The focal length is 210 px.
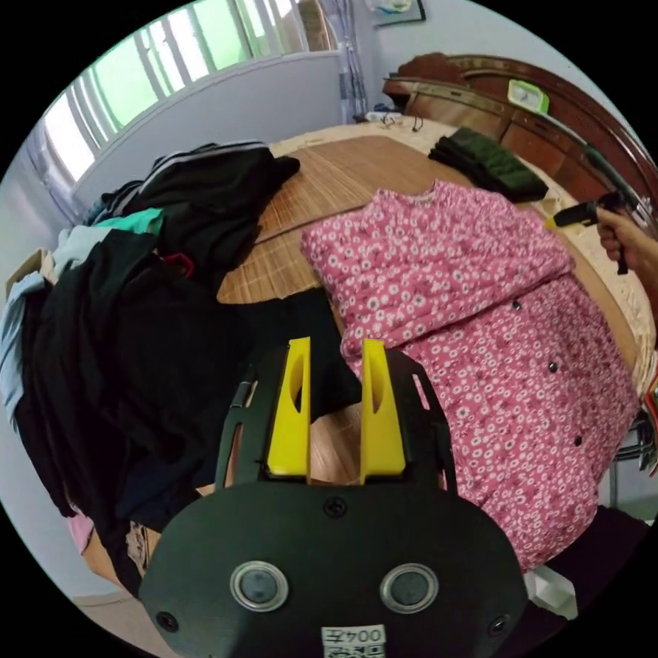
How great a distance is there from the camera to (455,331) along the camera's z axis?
0.260 meters

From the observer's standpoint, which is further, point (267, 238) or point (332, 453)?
point (267, 238)

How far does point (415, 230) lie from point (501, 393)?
1.020 ft

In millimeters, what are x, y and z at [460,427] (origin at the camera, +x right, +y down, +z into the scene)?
(157, 114, 201)

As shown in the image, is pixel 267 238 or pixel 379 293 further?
pixel 267 238

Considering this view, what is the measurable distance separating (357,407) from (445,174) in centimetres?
75.4

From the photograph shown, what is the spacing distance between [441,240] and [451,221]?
10.7 cm

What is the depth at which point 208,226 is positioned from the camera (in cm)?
37.6

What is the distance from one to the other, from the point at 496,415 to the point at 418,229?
1.111 feet

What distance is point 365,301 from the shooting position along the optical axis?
0.237 m

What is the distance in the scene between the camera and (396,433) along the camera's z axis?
2.73 inches

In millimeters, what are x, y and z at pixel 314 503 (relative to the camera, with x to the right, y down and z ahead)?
(-4, 46, 43)

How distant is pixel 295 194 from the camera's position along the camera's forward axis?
20.64 inches

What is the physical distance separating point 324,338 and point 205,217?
0.372 m

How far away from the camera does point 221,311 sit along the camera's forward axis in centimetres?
30.0

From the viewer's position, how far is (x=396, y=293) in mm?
232

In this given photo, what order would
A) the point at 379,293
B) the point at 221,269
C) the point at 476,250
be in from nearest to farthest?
the point at 379,293, the point at 476,250, the point at 221,269

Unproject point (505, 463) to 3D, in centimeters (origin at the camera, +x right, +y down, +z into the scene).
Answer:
(22.4, 16.5, 16.7)

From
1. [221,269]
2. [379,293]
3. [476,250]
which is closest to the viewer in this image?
[379,293]

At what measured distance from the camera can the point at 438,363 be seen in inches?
9.34

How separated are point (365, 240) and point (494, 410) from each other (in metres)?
0.287

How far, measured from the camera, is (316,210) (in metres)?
0.462

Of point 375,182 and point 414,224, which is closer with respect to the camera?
point 414,224
